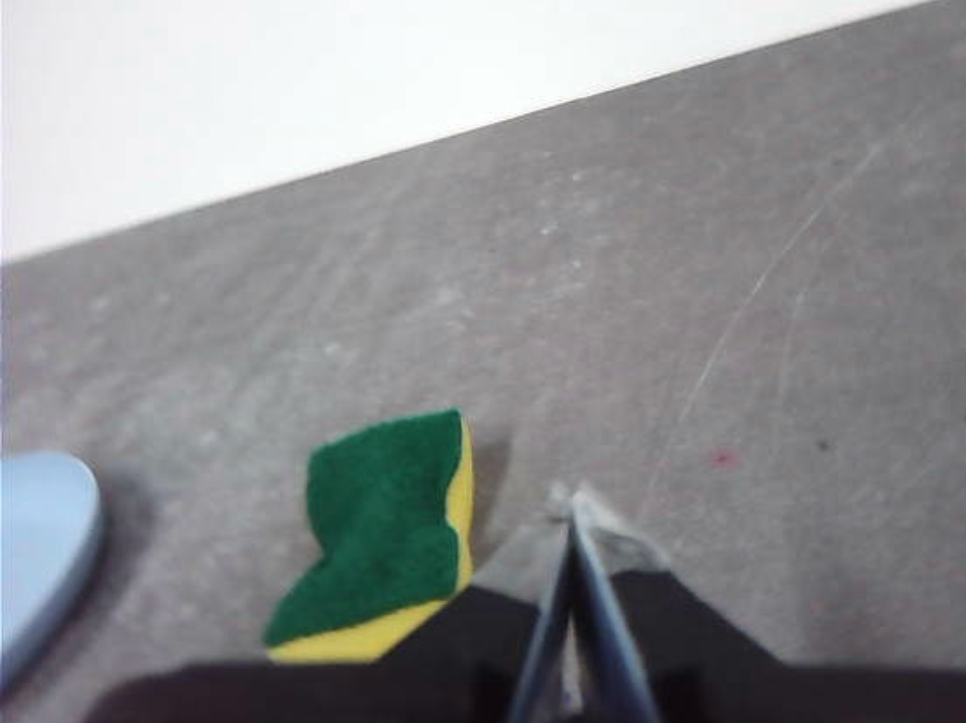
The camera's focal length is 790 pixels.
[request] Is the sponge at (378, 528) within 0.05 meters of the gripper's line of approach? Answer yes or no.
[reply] no
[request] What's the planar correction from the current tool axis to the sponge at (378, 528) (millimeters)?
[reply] Move 69 millimeters to the left and 86 millimeters down.
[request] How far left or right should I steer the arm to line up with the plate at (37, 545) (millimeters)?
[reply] 260 millimeters to the left.
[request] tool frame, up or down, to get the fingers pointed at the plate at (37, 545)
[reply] For pointing at the plate at (37, 545), the required vertical shift in gripper coordinates is down.
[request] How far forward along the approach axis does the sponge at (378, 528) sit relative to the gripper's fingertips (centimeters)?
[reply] Still 12.7 centimeters.
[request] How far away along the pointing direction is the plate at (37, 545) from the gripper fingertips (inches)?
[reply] Roughly 8.3 inches.
